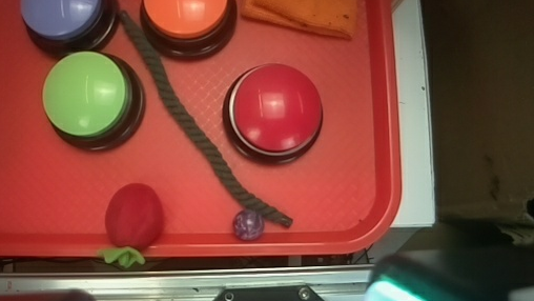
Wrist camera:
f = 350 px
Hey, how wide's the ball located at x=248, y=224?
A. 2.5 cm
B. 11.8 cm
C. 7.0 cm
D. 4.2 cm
A. 2.5 cm
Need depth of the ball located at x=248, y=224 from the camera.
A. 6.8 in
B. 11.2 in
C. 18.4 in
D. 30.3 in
B. 11.2 in
